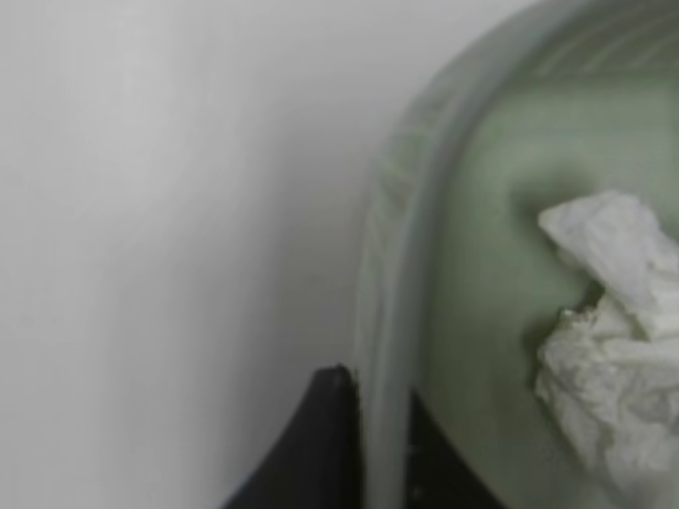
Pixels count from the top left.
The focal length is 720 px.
(1) What distance separates point (119, 404) from the camera?
(1) 6.0cm (2) 20.2cm (3) 37.1cm (4) 11.0cm
Solution: 2
(2) how far between point (577, 130) and point (196, 206)
(1) 4.6cm (2) 21.3cm (3) 9.9cm (4) 45.8cm
Solution: 3
(3) So how far is point (27, 110) from point (675, 436)?
(1) 18.1cm (2) 27.3cm
Solution: 1
(4) So how far away from us is point (675, 436) in this picture?
(1) 9.6cm (2) 18.1cm (3) 34.1cm (4) 5.1cm
Solution: 2
